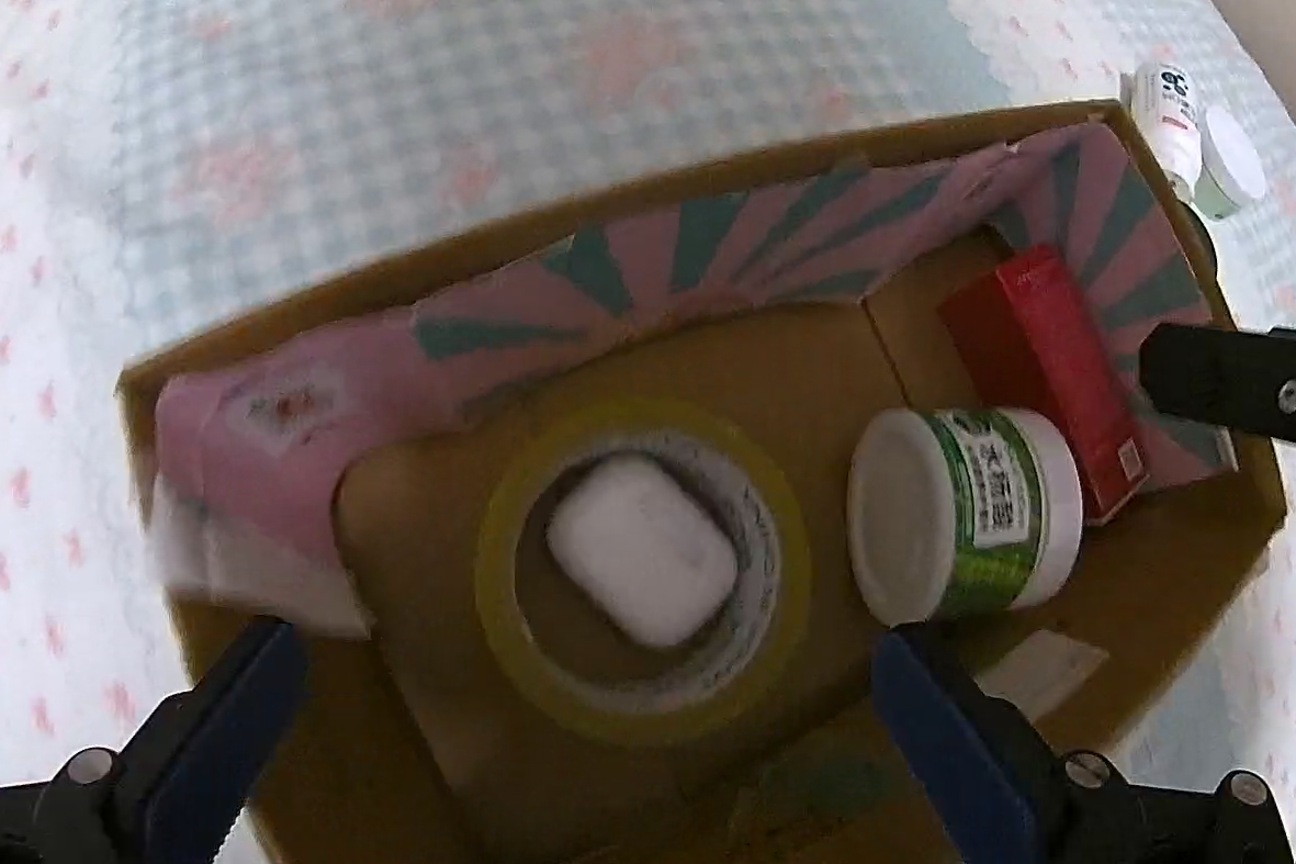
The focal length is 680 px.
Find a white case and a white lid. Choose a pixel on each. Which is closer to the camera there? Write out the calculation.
White case: pixel (642, 547), depth ≈ 19.6 cm
White lid: pixel (1060, 507), depth ≈ 16.9 cm
Comparison: 16.9 < 19.6
Closer to the camera: white lid
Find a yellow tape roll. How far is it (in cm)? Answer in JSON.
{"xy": [768, 651], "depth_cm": 17.8}
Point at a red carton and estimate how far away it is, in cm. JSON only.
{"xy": [1065, 377], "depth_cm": 20.3}
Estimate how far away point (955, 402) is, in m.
0.230
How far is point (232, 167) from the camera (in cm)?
23.6
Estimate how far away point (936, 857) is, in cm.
11.5
